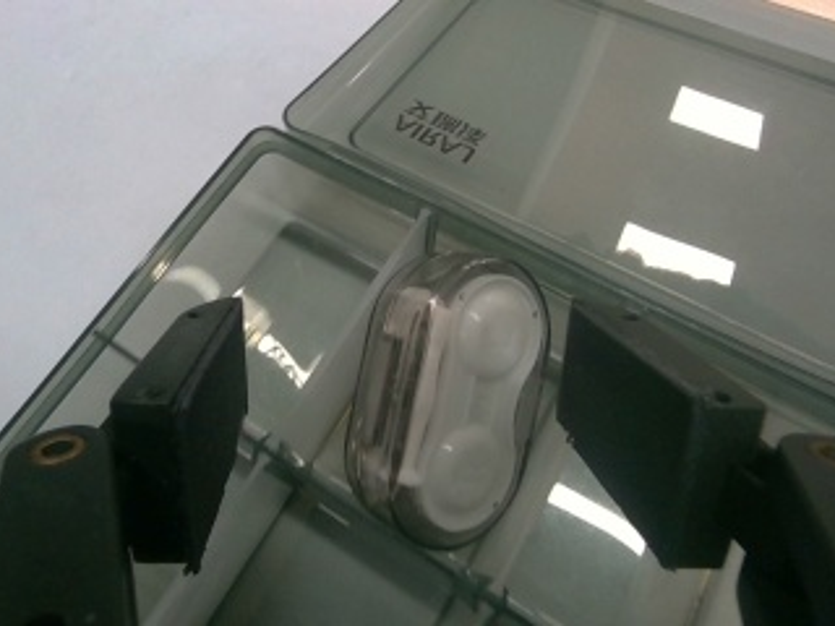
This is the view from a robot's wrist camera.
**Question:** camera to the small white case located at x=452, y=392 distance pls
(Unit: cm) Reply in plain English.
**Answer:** The small white case located at x=452, y=392 sits 11.8 cm from the camera.

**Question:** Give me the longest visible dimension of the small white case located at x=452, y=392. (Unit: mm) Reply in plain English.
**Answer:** Based on the photo, the length of the small white case located at x=452, y=392 is estimated at 60 mm.

